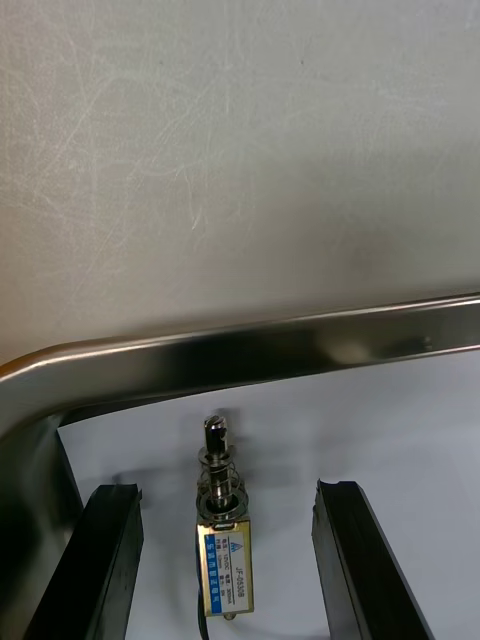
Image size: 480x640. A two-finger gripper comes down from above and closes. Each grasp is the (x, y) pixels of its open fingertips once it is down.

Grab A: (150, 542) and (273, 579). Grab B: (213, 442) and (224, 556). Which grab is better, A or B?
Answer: A

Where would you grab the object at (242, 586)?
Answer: [[151, 510], [284, 492]]

